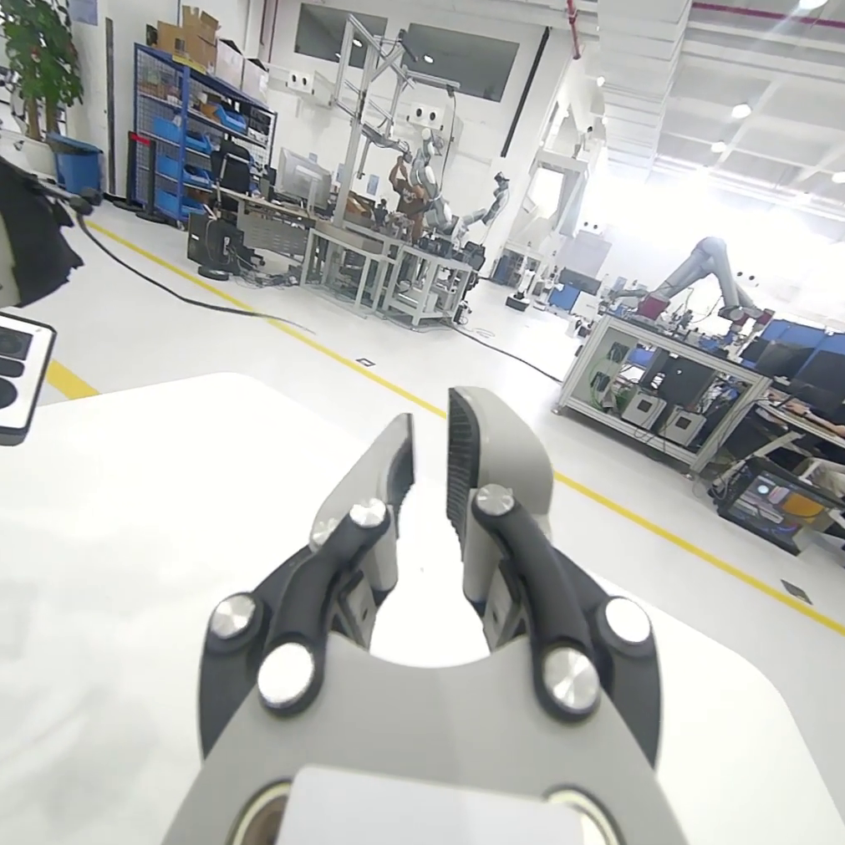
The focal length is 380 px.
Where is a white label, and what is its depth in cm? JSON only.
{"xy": [349, 826], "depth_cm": 4.4}
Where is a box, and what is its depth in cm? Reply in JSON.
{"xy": [256, 81], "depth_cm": 446.8}
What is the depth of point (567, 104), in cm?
558.6
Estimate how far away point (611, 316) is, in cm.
300.6
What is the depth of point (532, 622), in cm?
6.4
